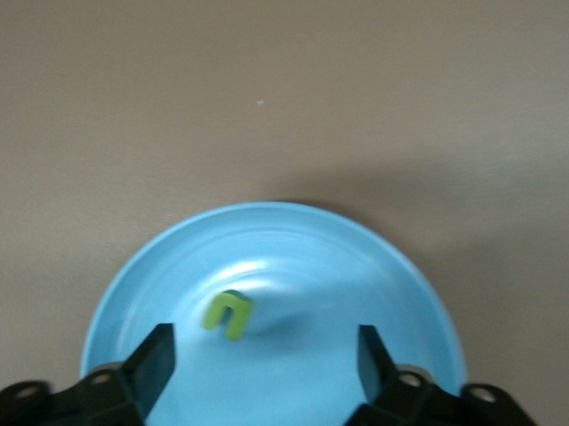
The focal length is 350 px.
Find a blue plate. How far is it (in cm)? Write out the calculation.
Pixel: (318, 275)
Endpoints: (95, 314), (446, 314)
Apparent size = 446 − 95 = 351 px
True size ≈ 18.2 cm
Depth = focal length × true size / apparent size = 350 × 18.2 / 351 = 18.1 cm
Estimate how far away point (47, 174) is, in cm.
21.1
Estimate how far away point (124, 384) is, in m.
0.105
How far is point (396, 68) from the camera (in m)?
0.201
